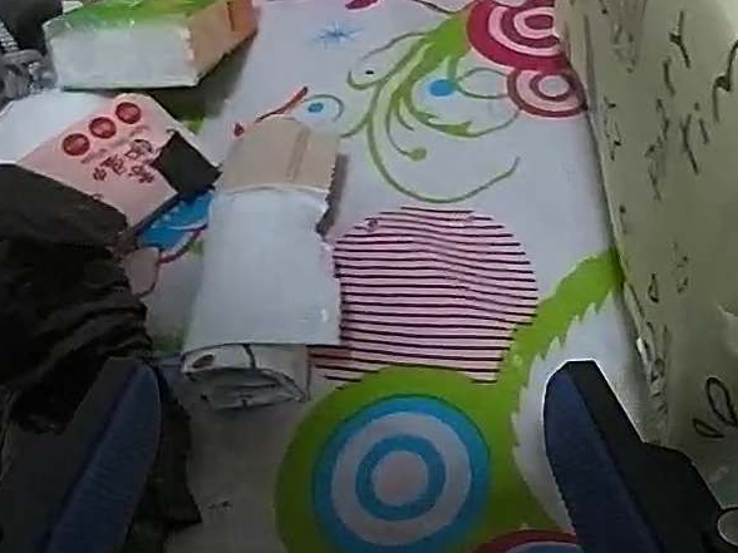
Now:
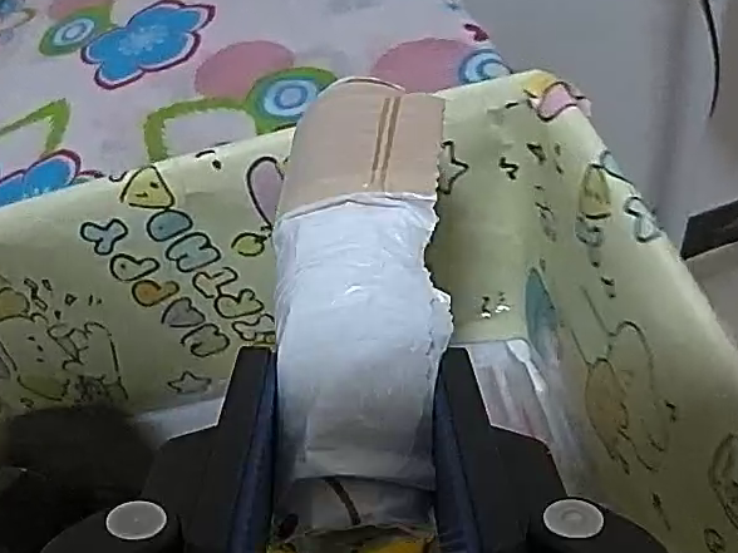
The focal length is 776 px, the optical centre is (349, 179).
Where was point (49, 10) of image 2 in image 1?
out of view
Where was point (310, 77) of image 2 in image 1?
out of view
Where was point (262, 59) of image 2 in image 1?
out of view
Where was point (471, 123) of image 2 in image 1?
out of view
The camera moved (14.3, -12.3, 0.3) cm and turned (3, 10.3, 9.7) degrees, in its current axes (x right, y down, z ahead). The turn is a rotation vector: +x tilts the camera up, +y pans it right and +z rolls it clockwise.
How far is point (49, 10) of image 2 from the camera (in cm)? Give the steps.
In image 1: out of view, so can't triangulate
Estimated depth ≈ 51.8 cm
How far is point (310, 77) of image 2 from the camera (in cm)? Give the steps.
In image 1: out of view, so can't triangulate
Estimated depth ≈ 38.5 cm
